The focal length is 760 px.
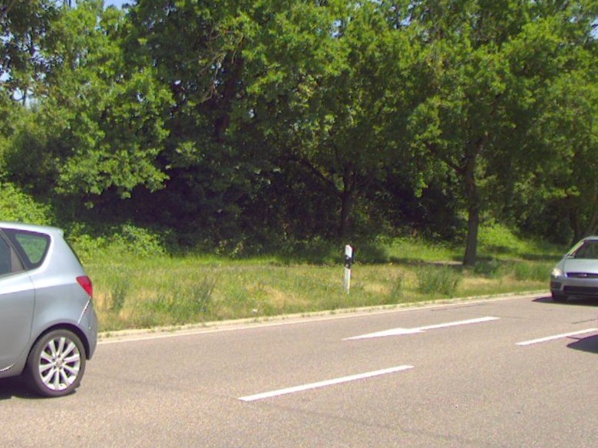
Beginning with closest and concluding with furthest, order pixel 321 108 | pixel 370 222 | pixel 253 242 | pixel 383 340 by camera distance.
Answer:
pixel 383 340
pixel 321 108
pixel 253 242
pixel 370 222

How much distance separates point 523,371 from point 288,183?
98.3 feet

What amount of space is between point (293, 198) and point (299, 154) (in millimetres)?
2244

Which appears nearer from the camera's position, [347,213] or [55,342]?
[55,342]

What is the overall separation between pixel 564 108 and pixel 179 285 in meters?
14.3

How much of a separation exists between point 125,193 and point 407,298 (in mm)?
9545

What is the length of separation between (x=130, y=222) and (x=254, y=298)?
1308 centimetres

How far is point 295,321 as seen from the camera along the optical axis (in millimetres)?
13382

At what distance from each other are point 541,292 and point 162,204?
1269 cm

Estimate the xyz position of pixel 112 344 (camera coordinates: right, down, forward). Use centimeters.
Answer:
(-245, 154, 985)

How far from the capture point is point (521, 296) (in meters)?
20.2

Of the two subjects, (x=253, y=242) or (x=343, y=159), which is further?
(x=343, y=159)

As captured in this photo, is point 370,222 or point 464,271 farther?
point 370,222

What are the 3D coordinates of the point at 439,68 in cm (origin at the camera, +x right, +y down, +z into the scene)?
(378, -420, 2286)

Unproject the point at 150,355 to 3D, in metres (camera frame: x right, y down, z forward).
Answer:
(-1.80, 1.54, 9.12)

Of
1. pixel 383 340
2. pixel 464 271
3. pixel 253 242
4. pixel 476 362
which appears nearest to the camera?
pixel 476 362

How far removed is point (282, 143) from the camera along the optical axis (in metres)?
32.5

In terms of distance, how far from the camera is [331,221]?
39.5 metres

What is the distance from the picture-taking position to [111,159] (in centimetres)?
2308

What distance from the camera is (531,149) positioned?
2550 centimetres

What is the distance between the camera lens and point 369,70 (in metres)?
26.8

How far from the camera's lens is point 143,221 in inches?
1071

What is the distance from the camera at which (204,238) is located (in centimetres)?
2684
